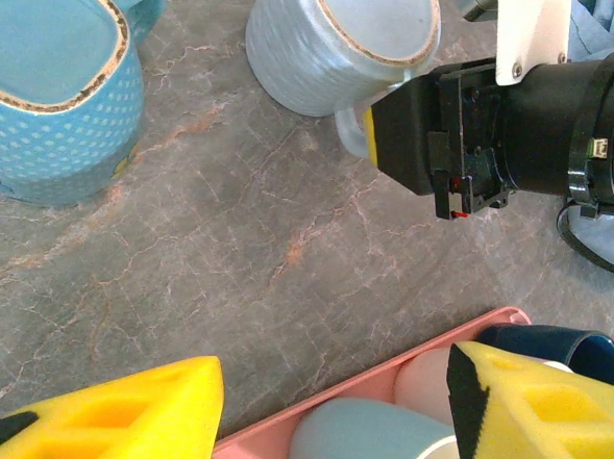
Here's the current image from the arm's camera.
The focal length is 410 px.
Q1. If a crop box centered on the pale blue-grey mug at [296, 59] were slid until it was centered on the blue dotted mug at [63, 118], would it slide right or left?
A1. left

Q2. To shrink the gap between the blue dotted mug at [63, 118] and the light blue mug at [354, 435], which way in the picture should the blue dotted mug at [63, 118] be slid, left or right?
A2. right

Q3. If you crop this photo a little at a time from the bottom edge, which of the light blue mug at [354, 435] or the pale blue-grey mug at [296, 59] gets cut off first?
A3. the light blue mug

